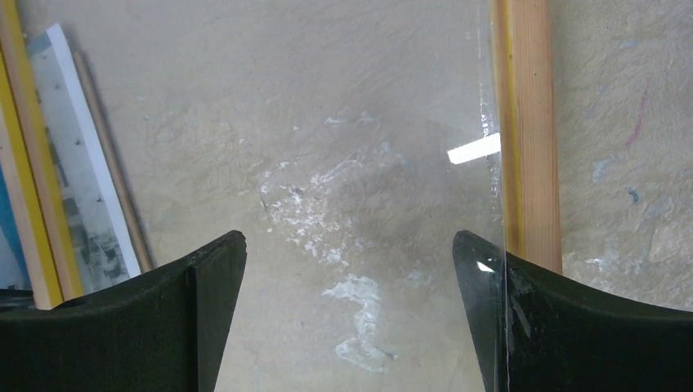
| point (373,228) camera depth | 0.192 meters |
| deeper of point (78,193) and point (549,369) | point (78,193) |
| point (256,126) depth value | 0.203 meters |
| point (473,207) depth | 0.174 meters |
| distance from camera to point (300,142) | 0.196 meters |
